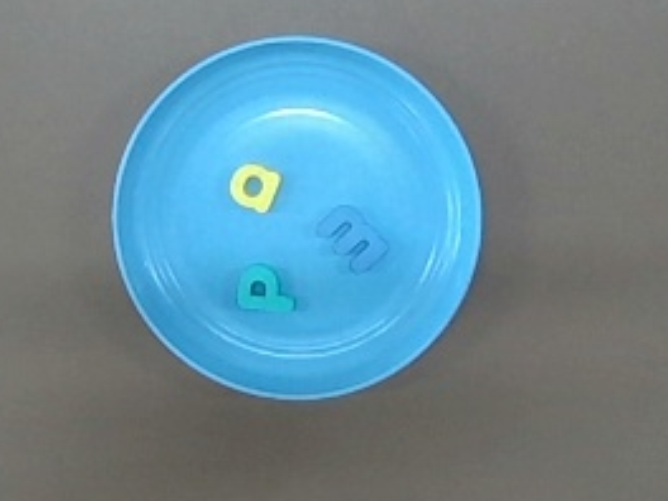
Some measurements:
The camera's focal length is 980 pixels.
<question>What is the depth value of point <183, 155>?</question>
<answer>Seen from the camera, point <183, 155> lies at a depth of 53.6 centimetres.</answer>
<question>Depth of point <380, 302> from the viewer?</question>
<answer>The camera's distance to point <380, 302> comes out to 55.4 centimetres.</answer>
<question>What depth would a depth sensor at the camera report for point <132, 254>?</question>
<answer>The distance between the lens and point <132, 254> is 53.3 centimetres.</answer>
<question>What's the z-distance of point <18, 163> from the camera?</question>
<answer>The depth of point <18, 163> is 54.5 centimetres.</answer>
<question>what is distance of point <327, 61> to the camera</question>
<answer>From the lens, point <327, 61> is about 52.4 centimetres away.</answer>
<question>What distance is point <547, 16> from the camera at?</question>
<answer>Relative to the camera, point <547, 16> sits at a depth of 53.6 centimetres.</answer>
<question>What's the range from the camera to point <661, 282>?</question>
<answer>The camera's distance to point <661, 282> comes out to 56.4 centimetres.</answer>
